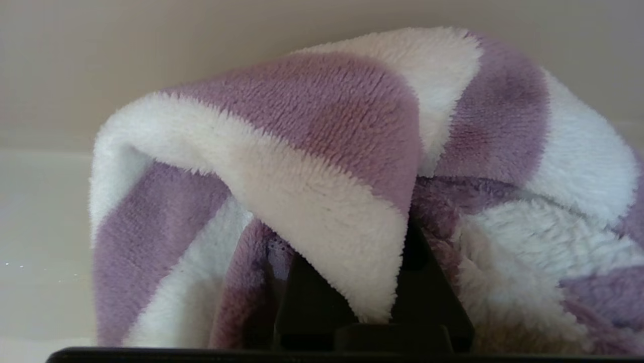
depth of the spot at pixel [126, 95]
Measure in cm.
18.0 cm.
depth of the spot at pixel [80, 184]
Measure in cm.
21.8 cm.
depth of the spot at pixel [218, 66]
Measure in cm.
16.5 cm.
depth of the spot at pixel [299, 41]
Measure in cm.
15.5 cm.
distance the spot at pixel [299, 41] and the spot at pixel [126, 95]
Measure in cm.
10.3 cm.
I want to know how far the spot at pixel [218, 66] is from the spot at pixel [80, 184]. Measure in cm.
13.6 cm.
